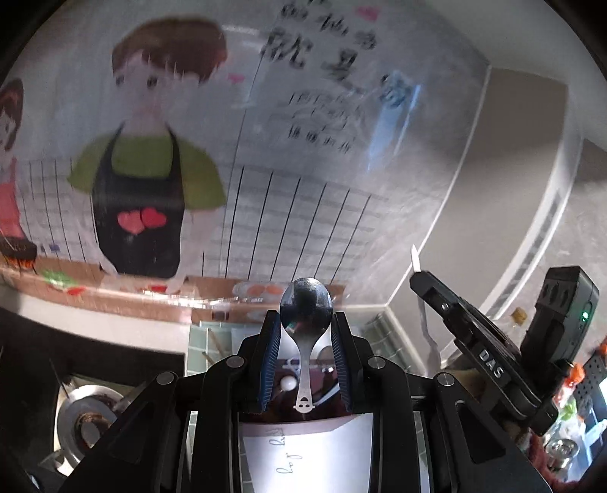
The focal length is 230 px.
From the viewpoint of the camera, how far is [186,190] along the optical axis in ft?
0.94

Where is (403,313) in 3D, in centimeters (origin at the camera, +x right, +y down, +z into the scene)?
(23.4, 13.3, 50.6)

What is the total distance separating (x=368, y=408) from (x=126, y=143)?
14.36 inches

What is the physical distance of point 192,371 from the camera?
32.9cm

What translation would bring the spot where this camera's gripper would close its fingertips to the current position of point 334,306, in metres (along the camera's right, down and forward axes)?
(0.065, 0.073, 0.363)

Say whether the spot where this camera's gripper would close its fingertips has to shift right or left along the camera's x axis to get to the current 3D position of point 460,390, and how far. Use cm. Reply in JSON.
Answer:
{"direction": "right", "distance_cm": 5.3}

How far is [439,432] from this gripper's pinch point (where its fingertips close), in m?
0.10

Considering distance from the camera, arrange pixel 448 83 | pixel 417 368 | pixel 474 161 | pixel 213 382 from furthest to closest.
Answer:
1. pixel 417 368
2. pixel 474 161
3. pixel 448 83
4. pixel 213 382

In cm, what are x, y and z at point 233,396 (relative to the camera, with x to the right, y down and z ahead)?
(-2.3, 4.6, 6.4)

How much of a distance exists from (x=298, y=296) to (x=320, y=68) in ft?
0.94

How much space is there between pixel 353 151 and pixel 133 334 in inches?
19.71

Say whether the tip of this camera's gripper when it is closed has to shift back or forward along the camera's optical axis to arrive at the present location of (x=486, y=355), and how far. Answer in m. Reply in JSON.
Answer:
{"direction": "back", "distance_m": 0.035}

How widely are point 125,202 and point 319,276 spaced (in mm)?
362

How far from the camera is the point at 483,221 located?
32.7 centimetres

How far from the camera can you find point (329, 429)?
0.30 meters

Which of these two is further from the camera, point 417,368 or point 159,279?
point 417,368

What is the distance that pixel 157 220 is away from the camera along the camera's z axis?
296 millimetres

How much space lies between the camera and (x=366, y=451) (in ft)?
0.94

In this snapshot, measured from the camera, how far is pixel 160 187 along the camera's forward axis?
271 mm

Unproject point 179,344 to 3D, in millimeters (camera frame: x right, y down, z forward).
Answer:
(-231, 163, 365)

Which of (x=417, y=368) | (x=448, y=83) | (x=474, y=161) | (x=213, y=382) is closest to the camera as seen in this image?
(x=213, y=382)

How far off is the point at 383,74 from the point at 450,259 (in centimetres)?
35.4

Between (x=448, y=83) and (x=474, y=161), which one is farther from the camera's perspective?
(x=474, y=161)

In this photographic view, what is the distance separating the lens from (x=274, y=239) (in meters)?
0.37

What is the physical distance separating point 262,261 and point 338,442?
0.34 m

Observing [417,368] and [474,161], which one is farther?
[417,368]

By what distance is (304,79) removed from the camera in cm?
23.7
